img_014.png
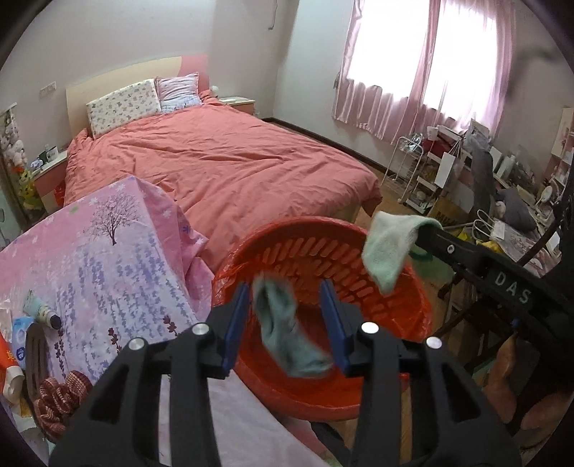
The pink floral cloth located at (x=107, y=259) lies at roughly 0.22 m from the camera.
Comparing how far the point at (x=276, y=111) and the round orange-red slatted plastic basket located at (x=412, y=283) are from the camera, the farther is the point at (x=276, y=111).
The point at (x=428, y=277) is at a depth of 1.21 m.
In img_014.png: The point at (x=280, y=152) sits 1.07 m from the camera.
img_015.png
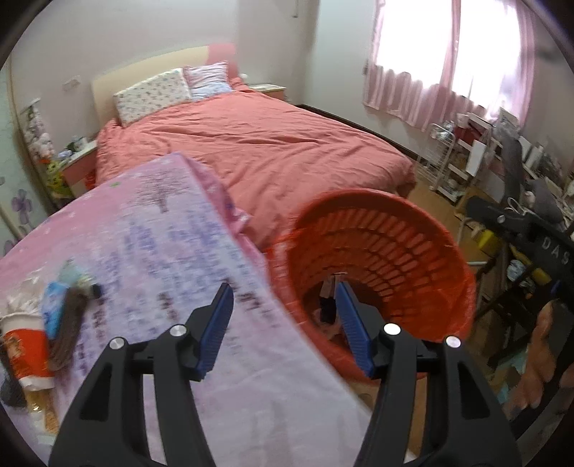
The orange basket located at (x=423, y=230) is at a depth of 0.30 m.
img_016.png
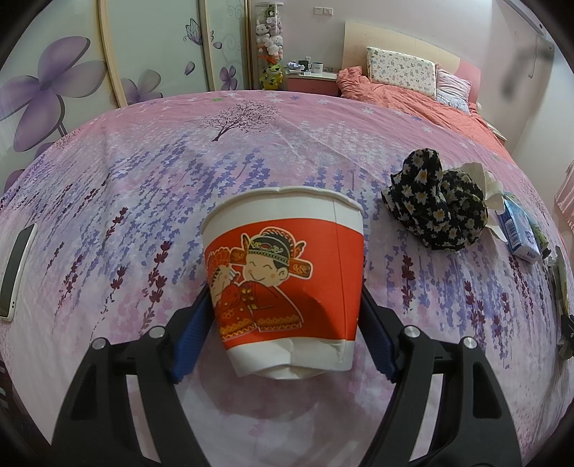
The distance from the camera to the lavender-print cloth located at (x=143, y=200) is 0.17 m.
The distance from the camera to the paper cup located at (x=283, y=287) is 0.08 m.
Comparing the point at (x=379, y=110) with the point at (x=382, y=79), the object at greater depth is the point at (x=382, y=79).
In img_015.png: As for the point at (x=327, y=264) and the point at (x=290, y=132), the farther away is the point at (x=290, y=132).
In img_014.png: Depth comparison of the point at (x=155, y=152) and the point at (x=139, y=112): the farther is the point at (x=139, y=112).
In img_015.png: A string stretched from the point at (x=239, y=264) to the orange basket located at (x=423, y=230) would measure 0.28 m.
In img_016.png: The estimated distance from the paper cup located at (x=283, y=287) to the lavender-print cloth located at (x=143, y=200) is 0.17 m.
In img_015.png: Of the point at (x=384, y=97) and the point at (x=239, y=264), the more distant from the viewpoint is the point at (x=384, y=97).
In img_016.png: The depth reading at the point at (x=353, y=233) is 0.10 m.
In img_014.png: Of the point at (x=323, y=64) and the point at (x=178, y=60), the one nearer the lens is the point at (x=178, y=60).
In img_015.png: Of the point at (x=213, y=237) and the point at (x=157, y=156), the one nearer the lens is the point at (x=213, y=237).
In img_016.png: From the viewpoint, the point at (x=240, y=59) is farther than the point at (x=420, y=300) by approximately 1.35 m.
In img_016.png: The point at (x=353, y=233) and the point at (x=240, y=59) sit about 2.12 m from each other.
